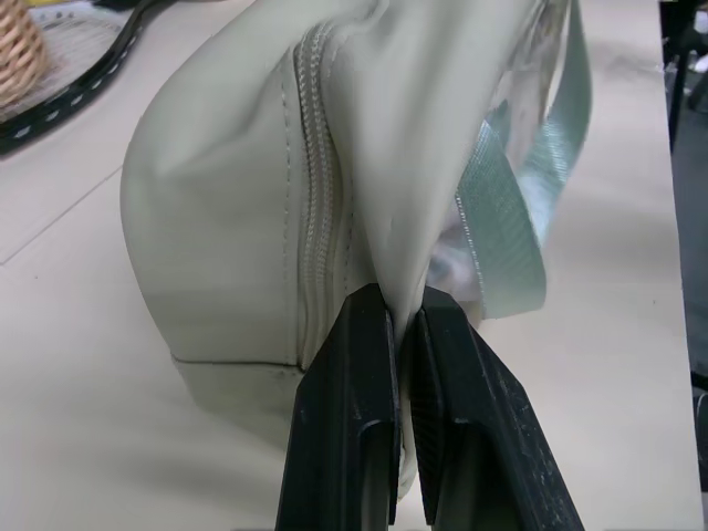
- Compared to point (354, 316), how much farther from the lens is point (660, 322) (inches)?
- about 6.0 inches
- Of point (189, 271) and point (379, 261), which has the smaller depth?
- point (379, 261)
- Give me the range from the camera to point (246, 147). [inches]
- about 3.9 inches
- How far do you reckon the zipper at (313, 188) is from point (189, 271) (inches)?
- about 1.7 inches
